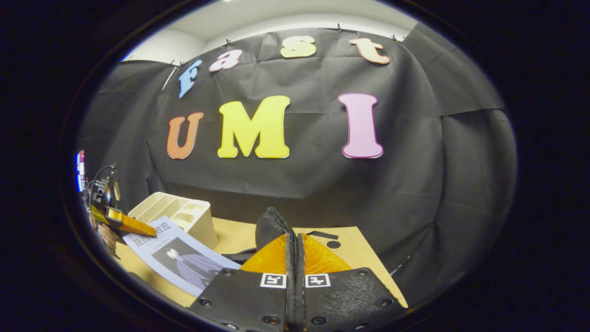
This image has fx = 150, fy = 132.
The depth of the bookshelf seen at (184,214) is 40.4 cm.
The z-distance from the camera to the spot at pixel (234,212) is 68.9 cm.
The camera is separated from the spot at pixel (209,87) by 61.3 cm.
